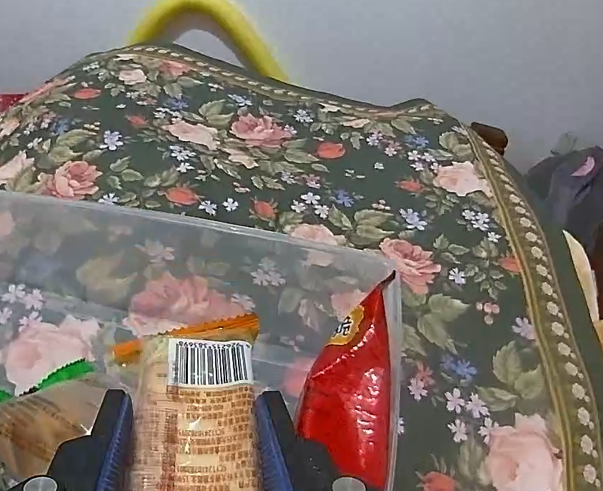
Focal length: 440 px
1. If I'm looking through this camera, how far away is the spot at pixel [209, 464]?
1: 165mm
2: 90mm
2
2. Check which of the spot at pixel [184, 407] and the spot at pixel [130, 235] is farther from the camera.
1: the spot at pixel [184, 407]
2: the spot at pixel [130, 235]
2
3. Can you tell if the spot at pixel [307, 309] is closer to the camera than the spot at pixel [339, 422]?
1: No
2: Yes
1
